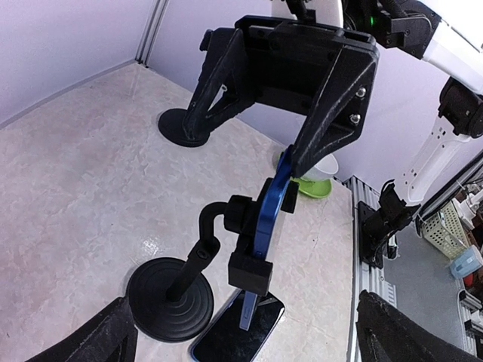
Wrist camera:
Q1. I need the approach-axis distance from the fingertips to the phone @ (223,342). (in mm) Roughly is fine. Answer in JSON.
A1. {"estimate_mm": 110}

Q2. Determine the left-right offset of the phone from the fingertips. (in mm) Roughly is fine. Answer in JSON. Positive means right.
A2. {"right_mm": -24}

